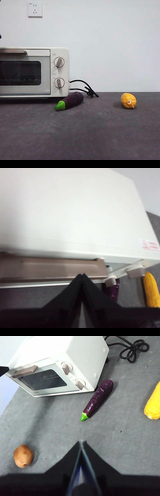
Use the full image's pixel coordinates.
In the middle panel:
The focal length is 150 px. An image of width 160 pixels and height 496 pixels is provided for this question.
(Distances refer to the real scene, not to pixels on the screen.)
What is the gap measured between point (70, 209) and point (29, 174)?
69 millimetres

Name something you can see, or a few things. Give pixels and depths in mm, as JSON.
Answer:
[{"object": "beige door handle", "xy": [49, 269], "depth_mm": 167}]

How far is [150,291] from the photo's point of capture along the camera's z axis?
496 millimetres

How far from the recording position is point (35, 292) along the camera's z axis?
33.8 cm

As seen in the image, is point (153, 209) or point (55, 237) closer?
point (55, 237)

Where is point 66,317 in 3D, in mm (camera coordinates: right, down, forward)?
(-6, 32, 69)

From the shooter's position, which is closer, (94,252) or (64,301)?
(64,301)

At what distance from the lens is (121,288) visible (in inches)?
18.93

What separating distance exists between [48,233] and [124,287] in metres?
0.39

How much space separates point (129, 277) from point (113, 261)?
91 mm

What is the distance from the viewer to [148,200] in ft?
2.40

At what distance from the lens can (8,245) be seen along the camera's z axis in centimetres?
14.5

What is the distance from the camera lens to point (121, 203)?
0.959ft

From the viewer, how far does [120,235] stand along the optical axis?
24.4 cm

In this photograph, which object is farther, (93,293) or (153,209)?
(153,209)

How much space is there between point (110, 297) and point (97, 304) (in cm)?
34.4

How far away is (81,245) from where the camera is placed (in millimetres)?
190

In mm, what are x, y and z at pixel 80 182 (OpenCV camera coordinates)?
(1, -108, 251)
